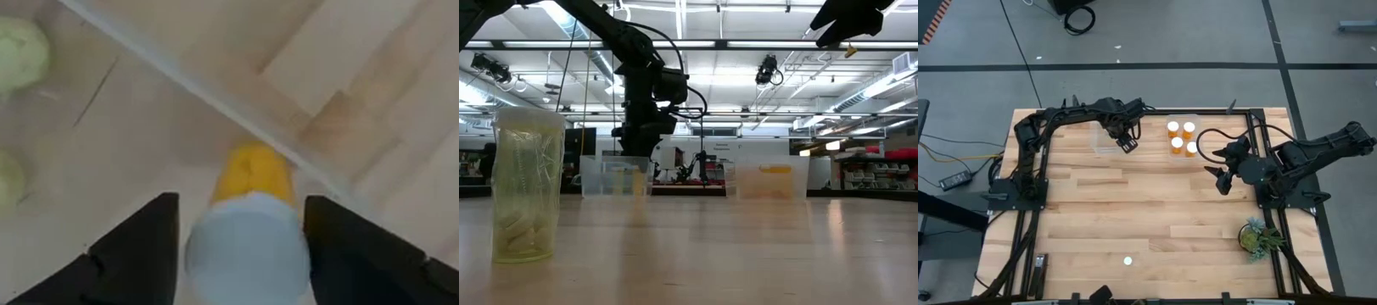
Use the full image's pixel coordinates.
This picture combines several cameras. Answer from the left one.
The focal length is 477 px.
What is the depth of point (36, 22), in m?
0.147
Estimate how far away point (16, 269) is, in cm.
17.2
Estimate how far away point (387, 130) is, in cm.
14.7
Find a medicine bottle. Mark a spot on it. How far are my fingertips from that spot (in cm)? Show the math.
Where the fingertips would meet: at (251, 222), depth ≈ 11.0 cm
Medicine bottle: at (247, 244), depth ≈ 9.1 cm
Ahead = object depth - fingertip depth = 9.1 - 11.0 = -1.9 cm
Right of the fingertips ≈ -0.2 cm
Down from the fingertips ≈ 0.1 cm
Distance = √(ahead² + right² + down²) = √((-1.9)² + (-0.2)² + 0.1²) = 1.9 cm
